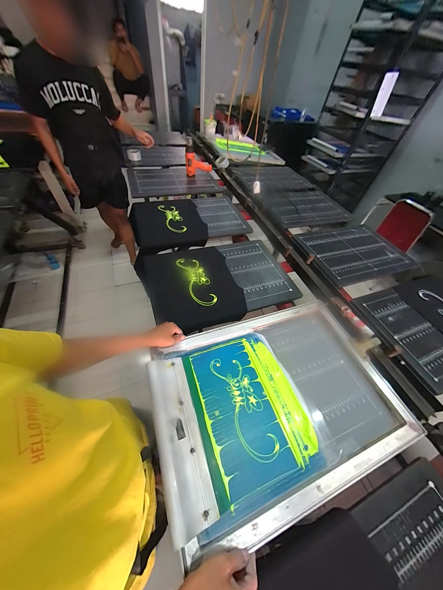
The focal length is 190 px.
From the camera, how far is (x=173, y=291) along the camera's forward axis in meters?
0.763

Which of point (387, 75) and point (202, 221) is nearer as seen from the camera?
point (202, 221)

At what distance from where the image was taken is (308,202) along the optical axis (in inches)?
51.81

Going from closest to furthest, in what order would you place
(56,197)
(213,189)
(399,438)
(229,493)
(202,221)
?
(229,493)
(399,438)
(202,221)
(213,189)
(56,197)

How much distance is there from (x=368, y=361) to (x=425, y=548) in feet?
1.258

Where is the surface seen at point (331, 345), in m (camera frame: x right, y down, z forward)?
(0.378, 0.174, 0.660)

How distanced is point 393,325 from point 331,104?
2311 mm

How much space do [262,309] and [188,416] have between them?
1.463 ft

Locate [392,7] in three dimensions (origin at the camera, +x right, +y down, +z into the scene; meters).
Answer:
(1.044, -1.753, 1.171)

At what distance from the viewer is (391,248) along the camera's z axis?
3.572 feet

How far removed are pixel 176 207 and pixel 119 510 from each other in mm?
1156

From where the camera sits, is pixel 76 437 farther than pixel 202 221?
No

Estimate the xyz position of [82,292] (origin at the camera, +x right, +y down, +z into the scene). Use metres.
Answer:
(-1.150, -0.017, 1.592)

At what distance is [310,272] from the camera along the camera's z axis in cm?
89.3

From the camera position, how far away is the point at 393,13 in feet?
3.899

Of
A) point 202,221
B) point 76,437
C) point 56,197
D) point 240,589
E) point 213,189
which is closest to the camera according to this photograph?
point 76,437

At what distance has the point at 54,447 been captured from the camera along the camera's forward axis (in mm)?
209

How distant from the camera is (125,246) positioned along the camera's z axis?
195.2 centimetres

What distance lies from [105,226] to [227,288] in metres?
1.911

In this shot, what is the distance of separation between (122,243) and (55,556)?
2.080m

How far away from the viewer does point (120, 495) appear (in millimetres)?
272

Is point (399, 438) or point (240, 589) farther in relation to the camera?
point (399, 438)

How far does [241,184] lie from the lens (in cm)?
138.6
